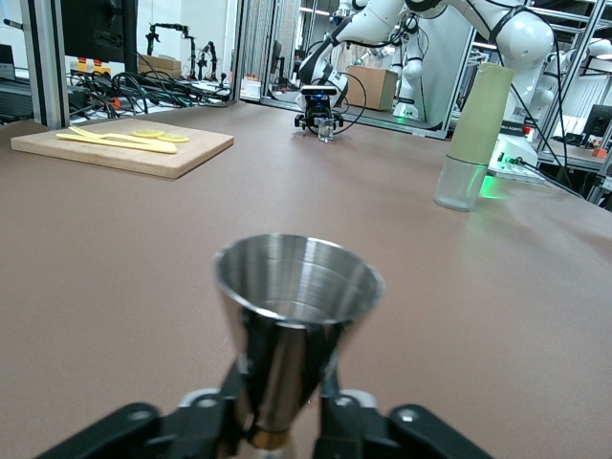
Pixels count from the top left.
The point at (153,391) or the cup located at (298,288), which one's closer? Answer in a sentence.
The cup located at (298,288) is closer to the camera.
distance from camera to the point at (38,207)? [cm] Tell me briefly.
37.0 centimeters from the camera.
Quick check: how far is the point at (272,200) from the cup located at (298,288)? [cm] Tell me briefly.
Just about 40.2 centimeters.
Tell me how far it is between the point at (246,200) and the point at (38,207). [cm] Tell me briefly.
22.7 centimeters or so.
From where this photo was taken, how far away is the point at (363,32)? [cm] Answer in a sentence.
It's about 107.0 centimeters away.
Quick one: the point at (174,273) nearer the lens than the point at (85,359)?
no
Where along the depth axis is the point at (272,200), counting from the camera? [cm] Tell me briefly.
Roughly 51.5 centimeters.
